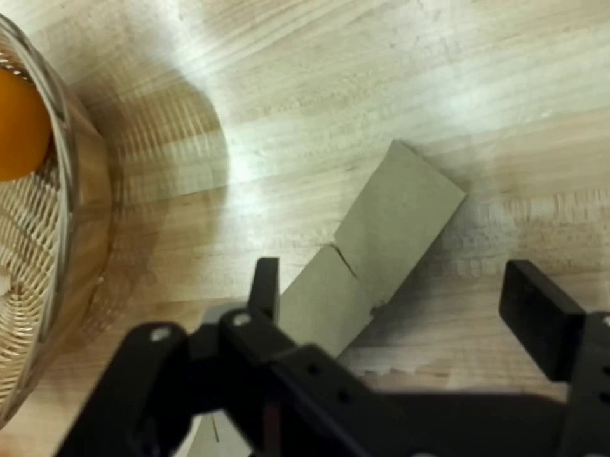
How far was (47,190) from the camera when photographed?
0.267m

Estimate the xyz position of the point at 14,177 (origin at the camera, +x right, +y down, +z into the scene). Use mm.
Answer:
(-150, -27, 242)

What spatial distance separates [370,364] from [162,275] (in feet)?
0.390

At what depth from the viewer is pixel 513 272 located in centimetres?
15.4

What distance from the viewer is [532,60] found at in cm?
16.5

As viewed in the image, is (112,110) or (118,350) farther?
(112,110)

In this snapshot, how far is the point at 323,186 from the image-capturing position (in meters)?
0.205

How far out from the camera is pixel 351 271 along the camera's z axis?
18.5cm

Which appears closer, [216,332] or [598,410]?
[598,410]

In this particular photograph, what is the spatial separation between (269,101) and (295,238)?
0.063 meters

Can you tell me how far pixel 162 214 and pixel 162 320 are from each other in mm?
58

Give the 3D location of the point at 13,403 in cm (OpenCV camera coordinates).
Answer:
(-13.0, 7.8, 21.0)

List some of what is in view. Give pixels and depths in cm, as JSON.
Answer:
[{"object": "brown paper", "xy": [399, 223], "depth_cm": 17.6}, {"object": "table", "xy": [567, 146], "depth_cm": 16.4}]

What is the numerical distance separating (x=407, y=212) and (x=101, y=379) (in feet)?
0.388

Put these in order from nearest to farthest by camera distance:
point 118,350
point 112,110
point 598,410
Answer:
1. point 598,410
2. point 118,350
3. point 112,110

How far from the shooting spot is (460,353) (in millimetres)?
190

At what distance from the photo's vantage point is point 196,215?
0.771ft

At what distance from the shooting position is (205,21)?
218mm
